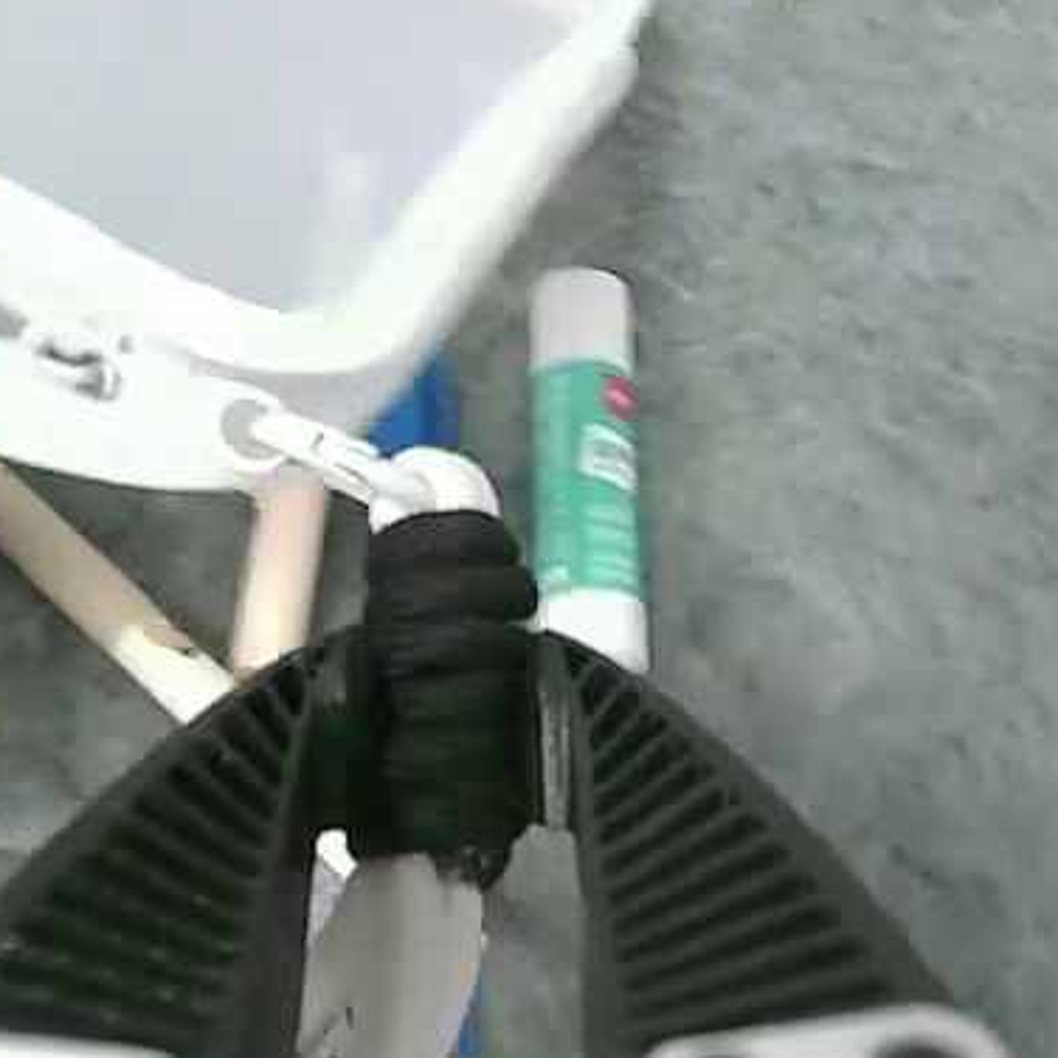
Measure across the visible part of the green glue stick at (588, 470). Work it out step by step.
Real size: about 2.0 cm
Edge pixels: (534, 473), (638, 468)
Size in the image = sqrt((638 - 534)^2 + (473 - 468)^2) = 104 px
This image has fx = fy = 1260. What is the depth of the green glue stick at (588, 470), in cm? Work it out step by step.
Depth = focal length * real size / size in the image = 1260 * 2.0 / 104 = 24.2 cm
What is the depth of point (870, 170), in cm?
28.8
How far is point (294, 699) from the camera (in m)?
0.12
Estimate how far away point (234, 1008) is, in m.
0.08
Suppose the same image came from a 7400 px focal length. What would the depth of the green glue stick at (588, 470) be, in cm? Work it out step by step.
Depth = focal length * real size / size in the image = 7400 * 2.0 / 104 = 142.3 cm
